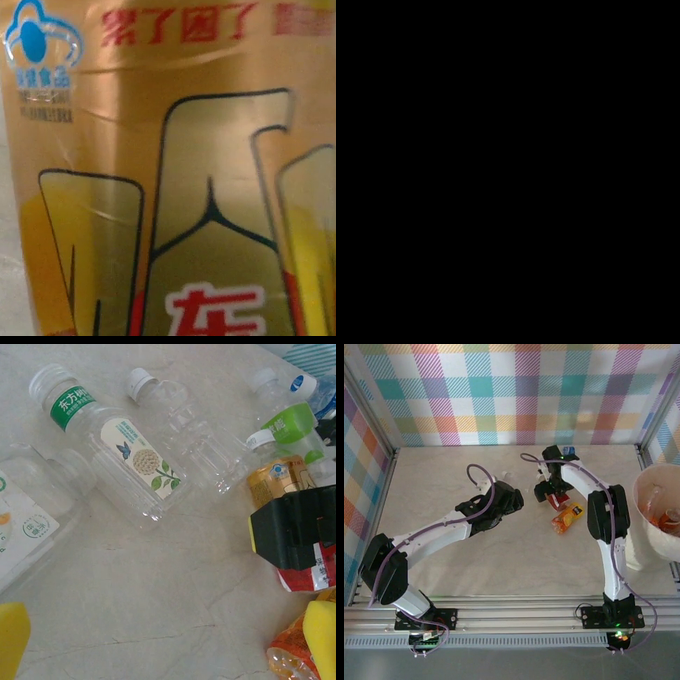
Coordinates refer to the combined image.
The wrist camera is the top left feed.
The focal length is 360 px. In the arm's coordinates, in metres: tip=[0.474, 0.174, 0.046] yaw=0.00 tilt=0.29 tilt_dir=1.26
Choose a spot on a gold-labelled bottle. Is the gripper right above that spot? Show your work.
Gold-labelled bottle: at (168, 104)
Spot straight below the gripper: (133, 205)
Error right in the picture ≈ 0.001 m
Error up in the picture ≈ 0.044 m
Picture right, in the arm's axes = (cos(yaw), sin(yaw)) = (cos(0.00), sin(0.00)) = (1.000, 0.000)
Picture up, in the arm's axes = (-sin(yaw), cos(yaw)) = (0.000, 1.000)
Move = error right × picture right + error up × picture up = 0.001 × (1.000, 0.000) + 0.044 × (0.000, 1.000) = (0.001, 0.044) m
New position = tip + move = (0.474, 0.174) + (0.001, 0.044) = (0.475, 0.218) m
Distance to move = √(0.001² + 0.044²) = 0.044 m
Lined up (within 0.02 m)? 0.044 ≥ 0.02, so no
